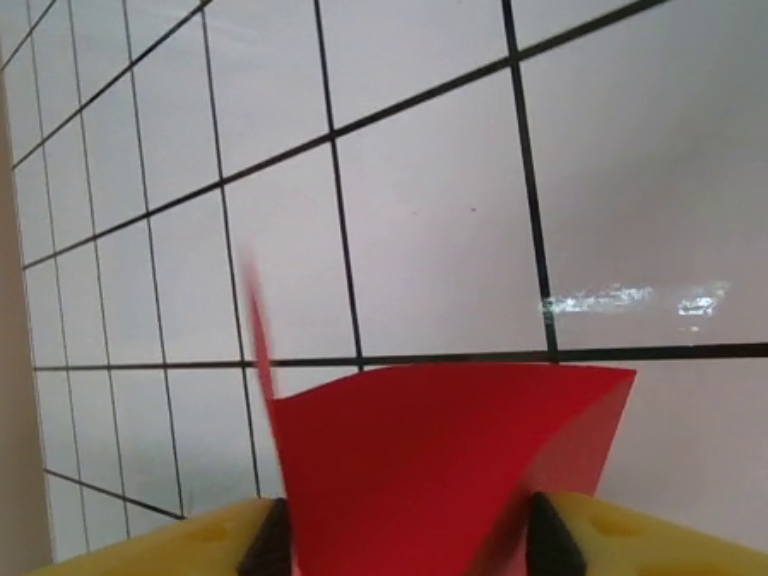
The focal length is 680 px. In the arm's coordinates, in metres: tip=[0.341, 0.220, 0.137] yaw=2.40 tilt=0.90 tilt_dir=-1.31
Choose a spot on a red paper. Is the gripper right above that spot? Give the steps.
Red paper: at (435, 525)
Going straight down, the gripper lands at: (417, 526)
Gap right in the image: about -0.001 m
Gap up in the image: about -0.001 m
Image right, in the arm's axes = (cos(yaw), sin(yaw)) = (cos(2.40), sin(2.40)) = (-0.737, 0.675)
Image up, in the arm's axes = (-sin(yaw), cos(yaw)) = (-0.675, -0.737)
Move = gap right * image right + gap up * image up = -0.001 * (-0.737, 0.675) + (-0.001) * (-0.675, -0.737) = (0.001, 0.000) m
Target = tip + move = (0.341, 0.220) + (0.001, 0.000) = (0.342, 0.220) m
Length of the move = sqrt(0.001^2 + 0.000^2) = 0.001 m
Lined up (within 0.02 m)? 0.001 < 0.02, so yes
